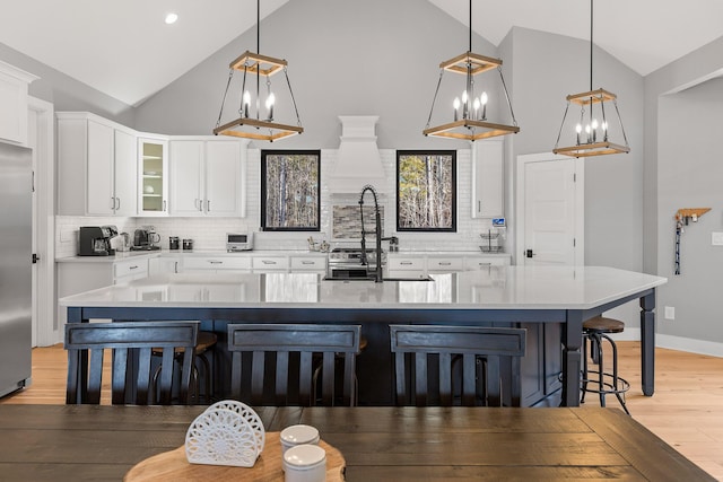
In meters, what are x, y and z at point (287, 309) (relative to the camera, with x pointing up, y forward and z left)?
(-0.37, 2.83, 0.39)

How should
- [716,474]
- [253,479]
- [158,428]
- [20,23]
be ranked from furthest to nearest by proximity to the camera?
[20,23]
[716,474]
[158,428]
[253,479]

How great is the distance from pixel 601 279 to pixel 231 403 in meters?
3.24

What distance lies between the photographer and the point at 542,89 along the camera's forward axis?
244 inches

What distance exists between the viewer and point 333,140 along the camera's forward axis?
23.1ft

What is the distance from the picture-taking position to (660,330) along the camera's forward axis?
5762 millimetres

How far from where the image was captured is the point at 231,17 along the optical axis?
260 inches

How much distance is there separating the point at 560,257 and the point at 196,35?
199 inches

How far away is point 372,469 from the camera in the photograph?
122 centimetres

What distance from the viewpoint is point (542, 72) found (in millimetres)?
6207

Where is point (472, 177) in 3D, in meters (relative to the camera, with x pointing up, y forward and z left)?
(0.81, 6.85, -1.43)

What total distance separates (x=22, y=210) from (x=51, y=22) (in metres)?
1.90

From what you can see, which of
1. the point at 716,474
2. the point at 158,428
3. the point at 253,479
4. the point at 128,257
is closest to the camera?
the point at 253,479

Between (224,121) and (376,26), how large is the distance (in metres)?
2.38

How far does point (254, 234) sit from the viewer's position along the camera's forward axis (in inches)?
280

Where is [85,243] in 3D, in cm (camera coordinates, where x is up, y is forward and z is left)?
(-2, 572, 297)

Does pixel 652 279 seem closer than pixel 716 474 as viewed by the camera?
No

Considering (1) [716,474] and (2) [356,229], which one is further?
(2) [356,229]

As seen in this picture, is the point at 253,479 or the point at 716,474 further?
the point at 716,474

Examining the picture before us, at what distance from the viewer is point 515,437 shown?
4.62 ft

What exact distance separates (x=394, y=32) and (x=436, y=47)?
59 centimetres

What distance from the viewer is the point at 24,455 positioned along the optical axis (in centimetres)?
129

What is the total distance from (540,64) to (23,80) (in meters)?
5.23
